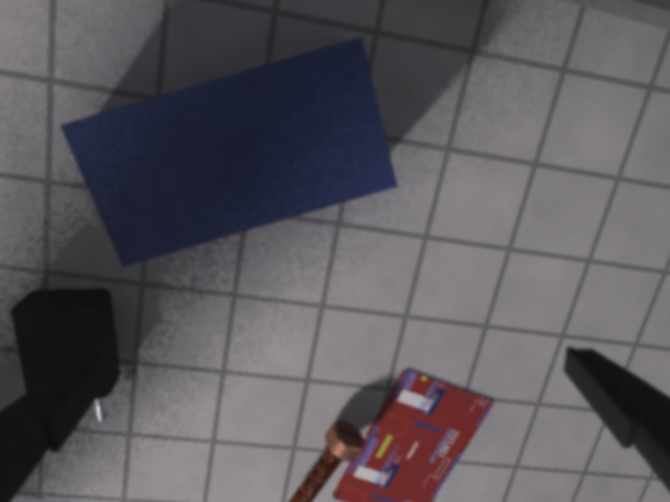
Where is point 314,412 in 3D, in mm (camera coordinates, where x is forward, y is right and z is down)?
(259, -11, 80)

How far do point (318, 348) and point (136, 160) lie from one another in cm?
12.5

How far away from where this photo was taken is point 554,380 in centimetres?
26.8

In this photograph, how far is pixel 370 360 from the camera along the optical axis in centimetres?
25.1

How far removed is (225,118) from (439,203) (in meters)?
0.105

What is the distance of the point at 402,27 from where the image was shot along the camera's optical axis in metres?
0.195

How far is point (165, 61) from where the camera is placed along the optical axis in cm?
19.0

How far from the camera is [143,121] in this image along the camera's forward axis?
16.3 cm

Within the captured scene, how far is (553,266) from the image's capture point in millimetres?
243

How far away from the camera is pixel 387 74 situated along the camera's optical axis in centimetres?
20.1

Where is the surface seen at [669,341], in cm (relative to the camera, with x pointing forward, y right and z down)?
(26.6, 17.1, 4.5)

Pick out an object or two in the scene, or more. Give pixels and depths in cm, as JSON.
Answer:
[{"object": "block", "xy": [235, 151], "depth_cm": 17.0}, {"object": "charger", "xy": [64, 333], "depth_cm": 20.5}, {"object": "card", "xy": [412, 447], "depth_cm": 27.3}, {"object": "bolt", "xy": [340, 449], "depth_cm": 24.6}]

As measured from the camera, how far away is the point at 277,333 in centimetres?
24.0
